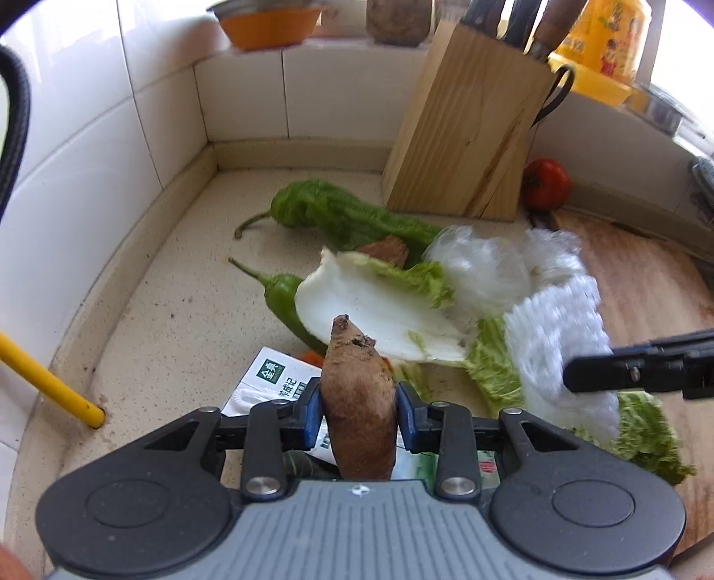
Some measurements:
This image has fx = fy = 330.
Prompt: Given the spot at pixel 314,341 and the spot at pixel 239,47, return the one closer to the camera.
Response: The spot at pixel 314,341

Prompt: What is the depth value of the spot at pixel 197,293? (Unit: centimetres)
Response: 29.0 cm

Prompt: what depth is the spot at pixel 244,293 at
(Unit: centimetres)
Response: 29.1 cm

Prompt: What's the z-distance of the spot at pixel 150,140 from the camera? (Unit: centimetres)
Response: 28.4 cm

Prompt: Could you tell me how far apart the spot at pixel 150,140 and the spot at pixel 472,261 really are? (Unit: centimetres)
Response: 35.4 cm

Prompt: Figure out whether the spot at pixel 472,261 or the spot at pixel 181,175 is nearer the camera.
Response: The spot at pixel 472,261

